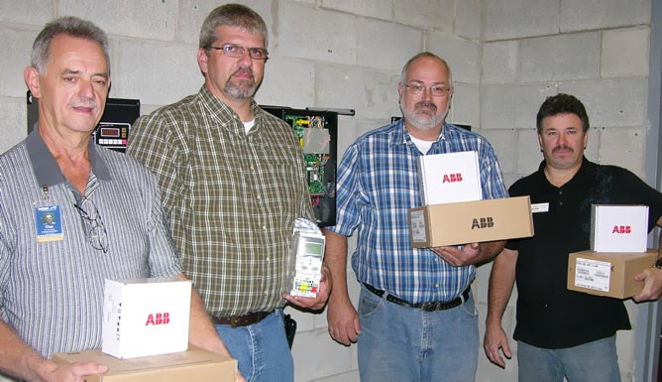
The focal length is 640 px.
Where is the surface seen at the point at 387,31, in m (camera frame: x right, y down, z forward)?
(0.31, -0.85, 3.41)

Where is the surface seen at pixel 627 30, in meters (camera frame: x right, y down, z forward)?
(1.56, -0.84, 3.34)

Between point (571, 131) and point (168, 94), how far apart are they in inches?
73.1

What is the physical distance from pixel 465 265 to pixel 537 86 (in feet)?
4.86

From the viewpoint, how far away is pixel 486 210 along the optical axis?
253 cm

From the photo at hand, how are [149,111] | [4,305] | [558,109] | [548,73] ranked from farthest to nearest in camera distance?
[548,73]
[558,109]
[149,111]
[4,305]

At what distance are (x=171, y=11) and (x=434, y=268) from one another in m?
1.51

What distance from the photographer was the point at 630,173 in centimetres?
307

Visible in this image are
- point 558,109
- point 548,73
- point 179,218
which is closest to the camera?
point 179,218

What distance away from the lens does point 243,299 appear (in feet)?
7.14

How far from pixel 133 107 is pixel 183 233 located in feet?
1.97

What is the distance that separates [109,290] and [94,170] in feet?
1.30

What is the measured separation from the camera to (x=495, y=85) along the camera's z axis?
12.8 feet

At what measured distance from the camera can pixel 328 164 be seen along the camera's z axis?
302 cm

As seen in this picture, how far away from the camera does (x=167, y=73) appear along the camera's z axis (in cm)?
257

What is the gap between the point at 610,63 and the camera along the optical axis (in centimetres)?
340

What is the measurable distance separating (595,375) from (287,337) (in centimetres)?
141

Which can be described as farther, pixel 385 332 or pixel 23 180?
pixel 385 332

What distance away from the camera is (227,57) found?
7.47 feet

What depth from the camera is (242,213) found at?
7.20 feet

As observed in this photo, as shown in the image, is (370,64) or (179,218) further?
(370,64)

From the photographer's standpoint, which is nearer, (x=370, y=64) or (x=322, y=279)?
(x=322, y=279)

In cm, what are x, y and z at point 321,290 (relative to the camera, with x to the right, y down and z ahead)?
(-3, 36, 228)
